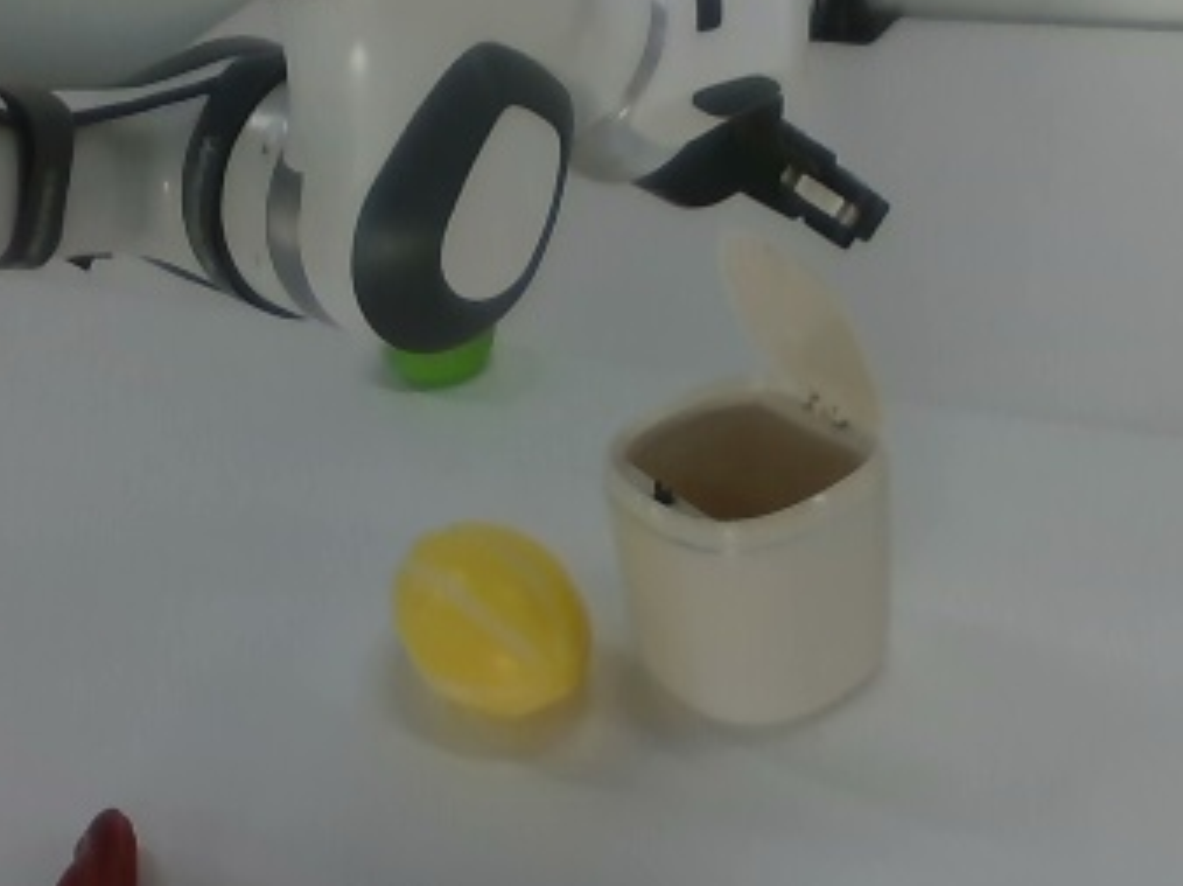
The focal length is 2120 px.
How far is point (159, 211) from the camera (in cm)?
79.8
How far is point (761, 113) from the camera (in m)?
0.86
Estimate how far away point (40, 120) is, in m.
0.75
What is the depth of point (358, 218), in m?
0.73
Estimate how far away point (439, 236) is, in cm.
72.9
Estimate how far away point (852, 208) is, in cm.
88.9
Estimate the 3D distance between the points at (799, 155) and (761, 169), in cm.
2.1
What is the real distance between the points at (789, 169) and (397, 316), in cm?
21.9
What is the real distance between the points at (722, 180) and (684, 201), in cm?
2.1
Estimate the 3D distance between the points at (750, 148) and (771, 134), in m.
0.01
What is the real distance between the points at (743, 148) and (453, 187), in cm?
17.6
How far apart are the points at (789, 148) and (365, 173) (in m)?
0.23
